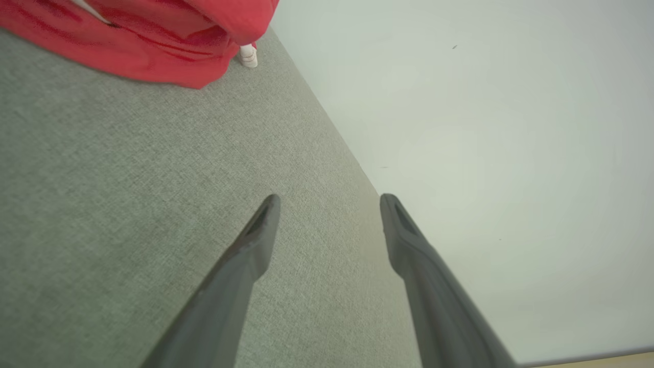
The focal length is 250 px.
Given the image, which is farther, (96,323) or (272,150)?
(272,150)

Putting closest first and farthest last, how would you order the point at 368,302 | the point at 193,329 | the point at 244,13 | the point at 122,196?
1. the point at 193,329
2. the point at 122,196
3. the point at 244,13
4. the point at 368,302

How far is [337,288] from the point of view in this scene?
250 millimetres

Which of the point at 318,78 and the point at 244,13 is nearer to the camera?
the point at 244,13

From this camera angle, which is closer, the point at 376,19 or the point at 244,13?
the point at 244,13

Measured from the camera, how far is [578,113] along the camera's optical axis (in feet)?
1.749

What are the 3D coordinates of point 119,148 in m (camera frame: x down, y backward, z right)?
(-0.026, -0.132, -0.115)

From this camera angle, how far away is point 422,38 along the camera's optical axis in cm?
51.8

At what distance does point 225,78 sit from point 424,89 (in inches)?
19.53

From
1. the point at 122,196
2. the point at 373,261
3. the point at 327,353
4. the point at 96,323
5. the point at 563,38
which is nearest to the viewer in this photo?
the point at 96,323

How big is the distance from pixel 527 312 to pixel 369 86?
1048 mm

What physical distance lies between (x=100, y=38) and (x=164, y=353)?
0.165 meters

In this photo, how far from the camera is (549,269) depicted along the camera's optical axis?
2.631 ft

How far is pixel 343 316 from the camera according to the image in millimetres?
243

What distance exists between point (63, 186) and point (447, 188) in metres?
0.754

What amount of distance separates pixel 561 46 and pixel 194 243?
0.721 meters

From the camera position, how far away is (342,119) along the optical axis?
639mm

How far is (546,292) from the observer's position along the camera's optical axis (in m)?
0.861

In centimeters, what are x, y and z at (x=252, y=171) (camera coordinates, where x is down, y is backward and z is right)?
(-1.9, -20.6, -6.3)

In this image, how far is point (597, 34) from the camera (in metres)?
0.443

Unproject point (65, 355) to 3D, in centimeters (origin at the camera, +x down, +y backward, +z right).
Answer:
(6.8, -9.4, -11.0)

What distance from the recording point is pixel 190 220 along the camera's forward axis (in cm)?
15.2

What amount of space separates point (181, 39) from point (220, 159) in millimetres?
83
